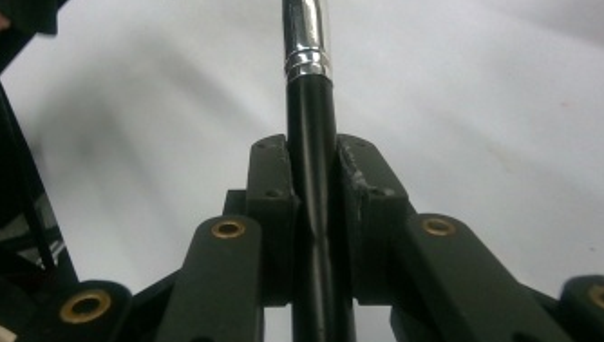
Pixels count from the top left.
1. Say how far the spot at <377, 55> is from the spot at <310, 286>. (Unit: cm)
roughly 16.8 centimetres
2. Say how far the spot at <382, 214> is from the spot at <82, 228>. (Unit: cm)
roughly 25.0 centimetres
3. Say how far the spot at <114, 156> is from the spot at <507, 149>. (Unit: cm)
roughly 24.8 centimetres
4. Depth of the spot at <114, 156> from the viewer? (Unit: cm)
The depth is 27.9 centimetres.
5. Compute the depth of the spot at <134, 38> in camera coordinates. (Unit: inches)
Close to 13.4 inches.
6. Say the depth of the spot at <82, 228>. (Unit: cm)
Approximately 25.8 centimetres.
